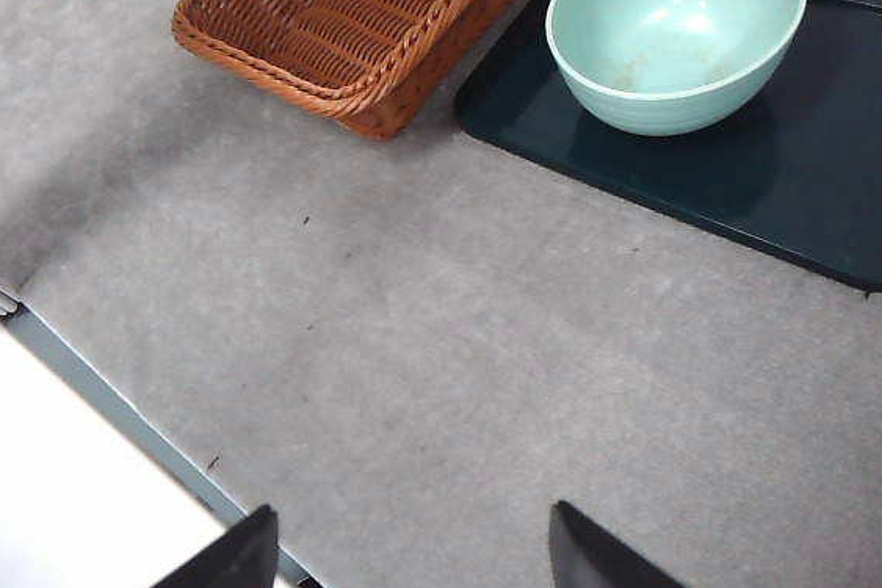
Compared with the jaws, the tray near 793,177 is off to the right.
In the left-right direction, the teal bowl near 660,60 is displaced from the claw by 141 mm right.
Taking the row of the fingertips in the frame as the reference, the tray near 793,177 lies above it.
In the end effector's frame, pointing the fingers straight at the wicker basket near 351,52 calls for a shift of 40 mm left and 91 mm up.
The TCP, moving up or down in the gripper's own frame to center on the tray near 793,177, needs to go 28 mm up.
